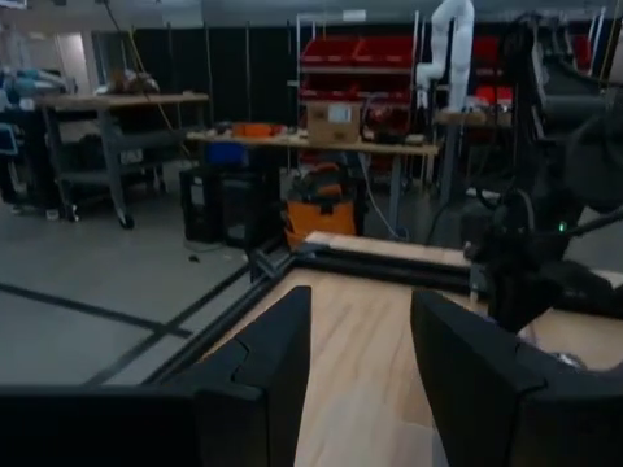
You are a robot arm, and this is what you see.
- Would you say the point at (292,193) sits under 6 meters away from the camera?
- Yes
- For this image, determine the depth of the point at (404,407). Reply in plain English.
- The point at (404,407) lies at roughly 0.43 meters from the camera.
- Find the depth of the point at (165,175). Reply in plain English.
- The point at (165,175) lies at roughly 4.51 meters from the camera.
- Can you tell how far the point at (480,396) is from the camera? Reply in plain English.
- The z-distance from the camera to the point at (480,396) is 0.07 meters.
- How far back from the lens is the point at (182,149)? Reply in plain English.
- The distance between the lens and the point at (182,149) is 3.90 meters.
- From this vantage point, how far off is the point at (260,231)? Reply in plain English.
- The depth at the point at (260,231) is 2.99 meters.
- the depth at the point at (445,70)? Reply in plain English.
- In this image, the depth of the point at (445,70) is roughly 2.41 meters.
